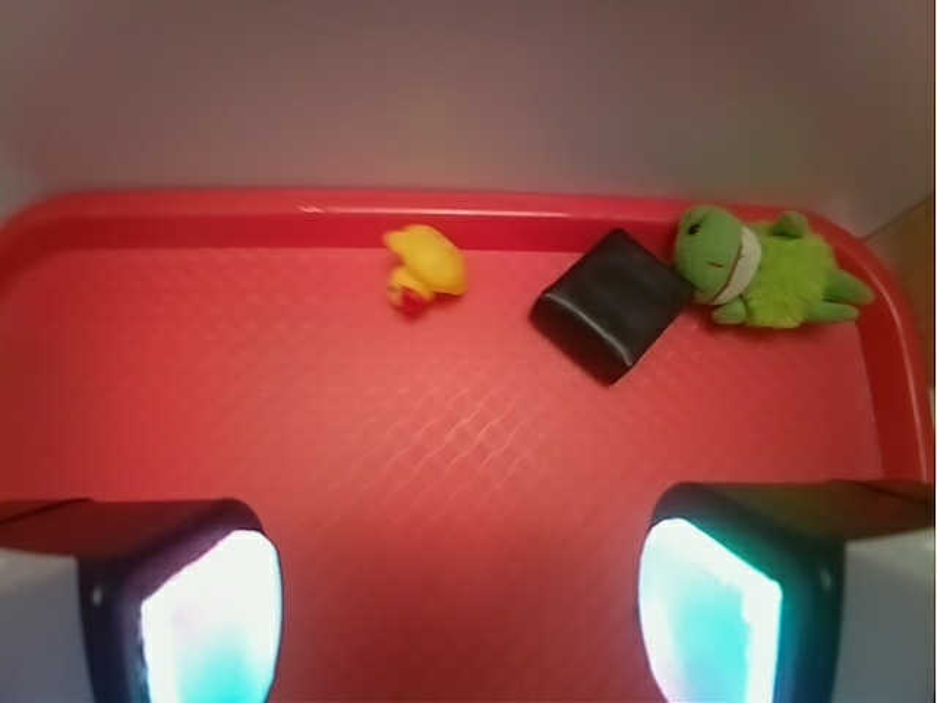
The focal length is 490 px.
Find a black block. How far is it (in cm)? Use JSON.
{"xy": [620, 296], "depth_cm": 17.9}
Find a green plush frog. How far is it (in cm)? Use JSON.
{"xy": [769, 274], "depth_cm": 17.7}
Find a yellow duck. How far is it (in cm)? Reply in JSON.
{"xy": [431, 270], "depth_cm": 18.1}
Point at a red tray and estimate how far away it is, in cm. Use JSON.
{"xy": [454, 491], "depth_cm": 18.0}
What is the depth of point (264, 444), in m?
0.182
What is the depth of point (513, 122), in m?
0.168
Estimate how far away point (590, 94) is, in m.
0.157
